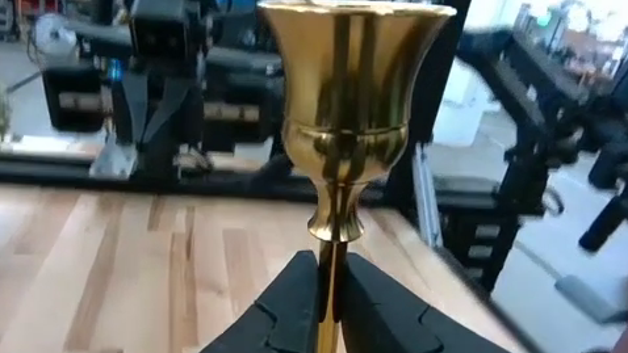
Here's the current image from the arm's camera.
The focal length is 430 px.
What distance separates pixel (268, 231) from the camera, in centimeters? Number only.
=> 52.8
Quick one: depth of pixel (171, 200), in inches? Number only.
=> 22.0
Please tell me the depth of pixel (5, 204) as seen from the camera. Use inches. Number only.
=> 18.5
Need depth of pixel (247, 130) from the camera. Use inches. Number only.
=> 15.5
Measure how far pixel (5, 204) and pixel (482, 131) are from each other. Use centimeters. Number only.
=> 422.6
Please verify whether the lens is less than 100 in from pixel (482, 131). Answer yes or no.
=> no
